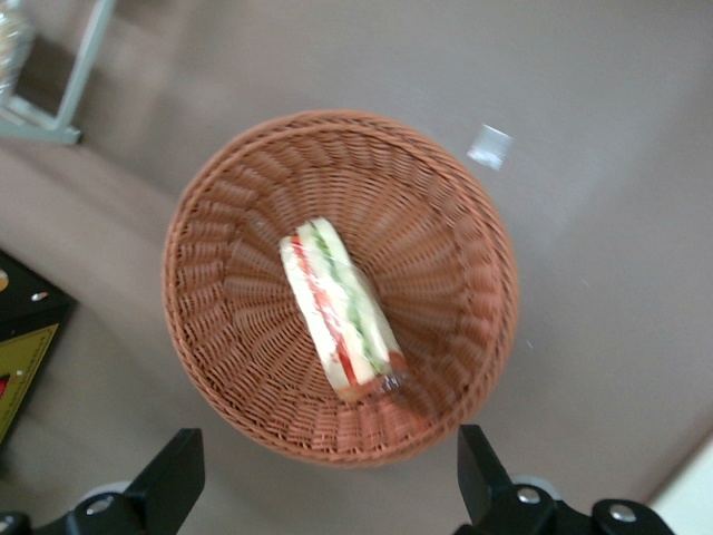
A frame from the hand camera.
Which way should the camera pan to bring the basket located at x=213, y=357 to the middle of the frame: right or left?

left

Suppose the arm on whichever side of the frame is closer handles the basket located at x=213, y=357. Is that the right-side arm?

no

